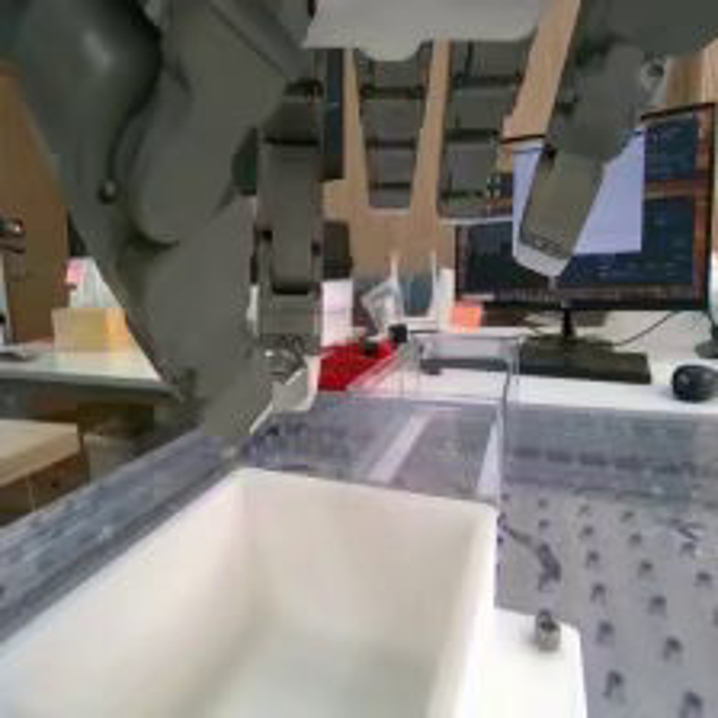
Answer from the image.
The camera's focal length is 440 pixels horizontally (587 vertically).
A string stretched from the point at x=626, y=193 to the point at x=110, y=527 would measure 40.8 in.
A string stretched from the point at x=331, y=540 to the point at x=575, y=594 would measure 4.9 in.
A string stretched from the point at x=94, y=312 to the point at x=697, y=65 would measure 102.7 in.
The point at x=626, y=193 lies at roughly 36.7 in from the camera.
The camera is separated from the point at x=331, y=540 by 6.7 in.
Along the camera's viewing axis, the point at x=94, y=312 is 48.0 in out.
Judging by eye, the point at x=575, y=594 is 8.2 in from the camera.
In the depth comparison of the point at x=110, y=527 and the point at x=607, y=562, the closer one is the point at x=607, y=562.
